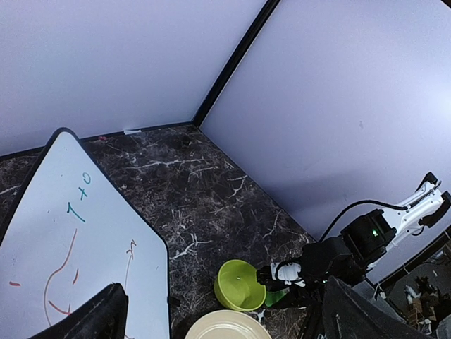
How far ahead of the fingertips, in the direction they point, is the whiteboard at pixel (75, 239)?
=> Estimated 10.5 cm.
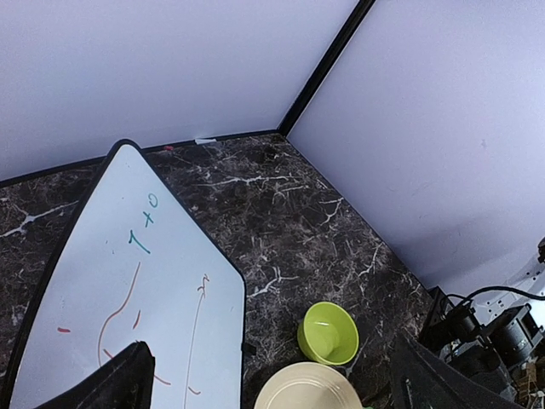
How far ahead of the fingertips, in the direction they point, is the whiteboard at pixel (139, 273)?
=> Estimated 13.0 cm.
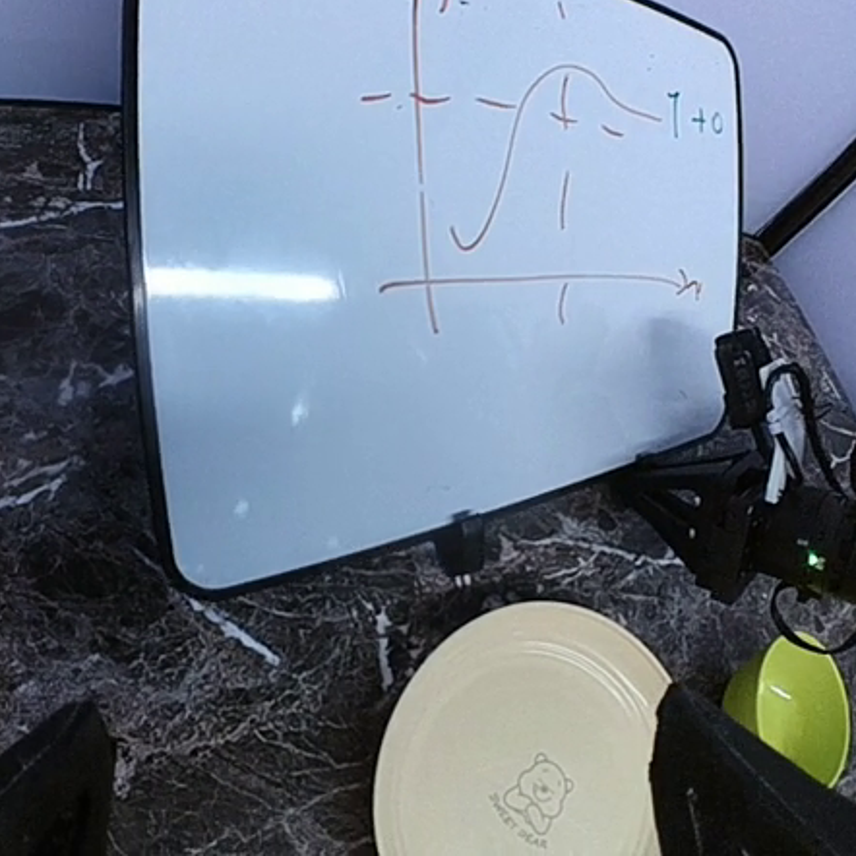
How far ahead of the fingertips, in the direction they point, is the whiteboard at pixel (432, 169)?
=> Estimated 23.7 cm.
